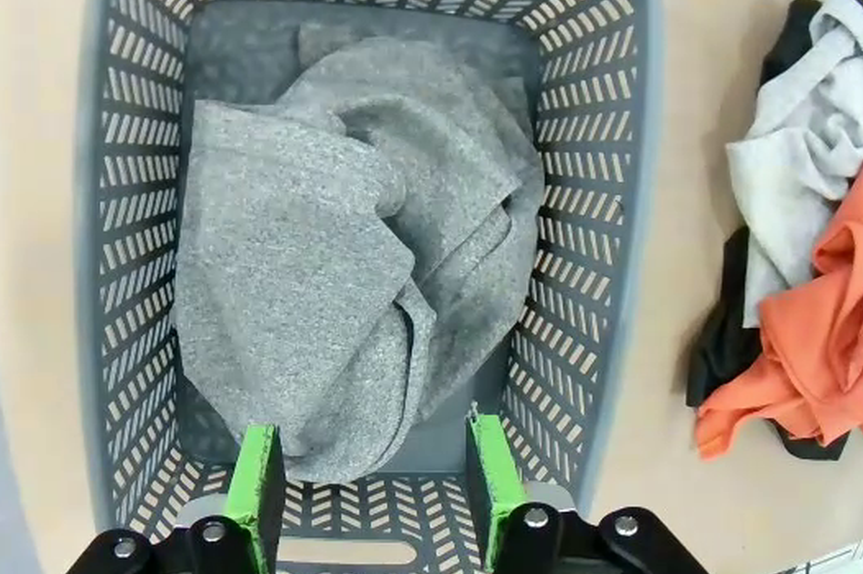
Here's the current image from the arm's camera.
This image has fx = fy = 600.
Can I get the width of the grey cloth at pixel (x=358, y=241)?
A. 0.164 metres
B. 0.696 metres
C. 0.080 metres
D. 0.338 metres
A
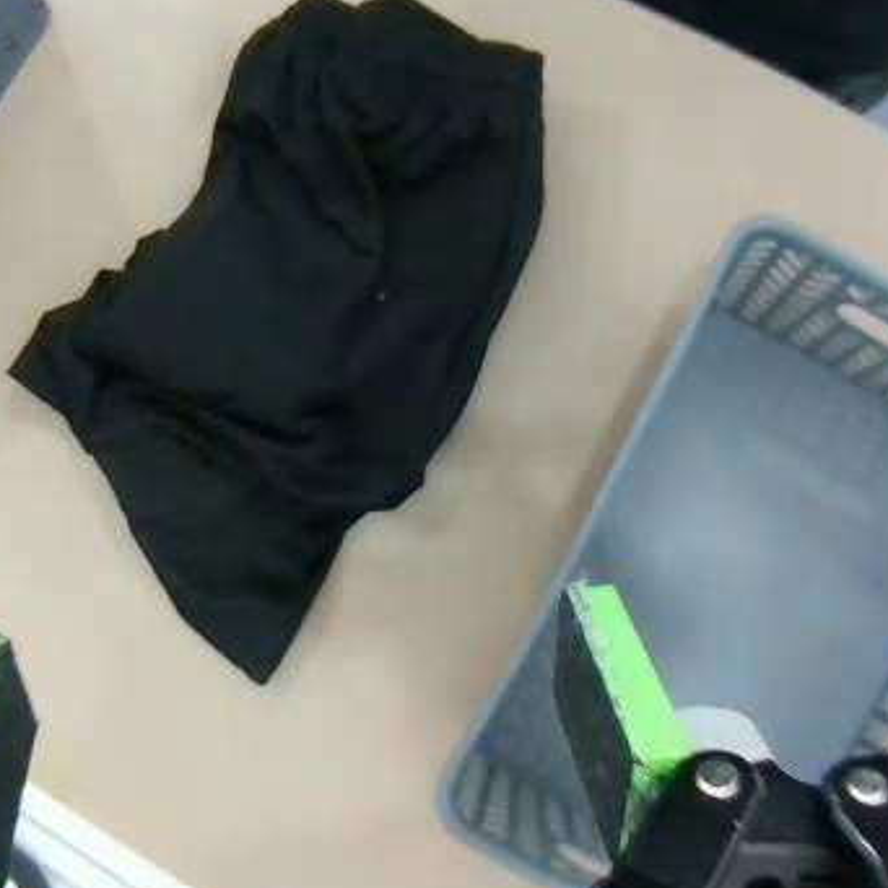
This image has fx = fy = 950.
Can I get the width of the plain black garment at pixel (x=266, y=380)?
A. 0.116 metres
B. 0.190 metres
B
